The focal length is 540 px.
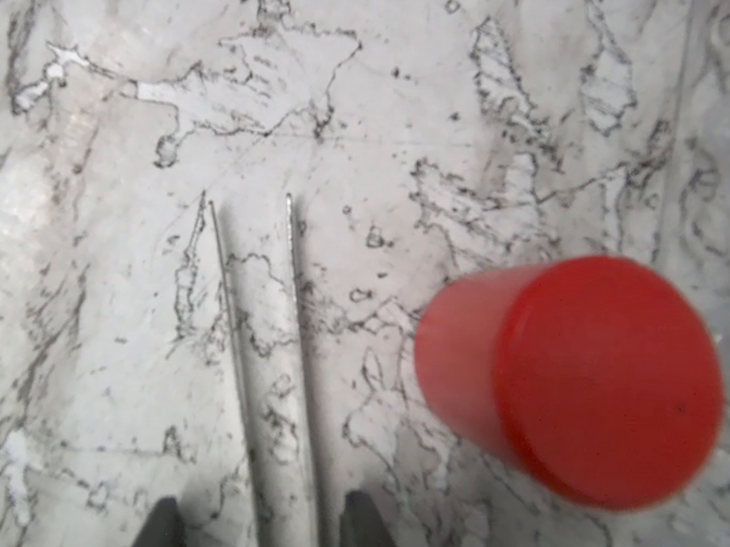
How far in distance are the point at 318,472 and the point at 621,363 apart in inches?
2.13

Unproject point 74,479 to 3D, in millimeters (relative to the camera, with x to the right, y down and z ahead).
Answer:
(-53, 35, 94)

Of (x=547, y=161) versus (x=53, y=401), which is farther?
(x=547, y=161)

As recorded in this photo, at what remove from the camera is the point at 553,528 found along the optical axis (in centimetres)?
11.4

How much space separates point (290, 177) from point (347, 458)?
0.051 m

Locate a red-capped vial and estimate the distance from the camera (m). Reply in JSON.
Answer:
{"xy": [585, 377], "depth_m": 0.076}

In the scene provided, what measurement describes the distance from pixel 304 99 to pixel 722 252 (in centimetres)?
8.8

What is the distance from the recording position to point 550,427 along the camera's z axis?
7.5 centimetres

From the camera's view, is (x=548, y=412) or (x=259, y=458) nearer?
(x=548, y=412)

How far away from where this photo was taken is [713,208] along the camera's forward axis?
12.5 cm

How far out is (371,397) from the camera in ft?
0.351

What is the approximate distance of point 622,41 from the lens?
12.3cm

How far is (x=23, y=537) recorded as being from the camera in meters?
0.091

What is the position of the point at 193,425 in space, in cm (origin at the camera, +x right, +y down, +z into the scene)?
(-3.2, 2.6, 9.9)

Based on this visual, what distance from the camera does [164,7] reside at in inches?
3.99

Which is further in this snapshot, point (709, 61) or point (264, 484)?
point (709, 61)

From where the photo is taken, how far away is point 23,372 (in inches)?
3.63

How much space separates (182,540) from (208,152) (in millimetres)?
65
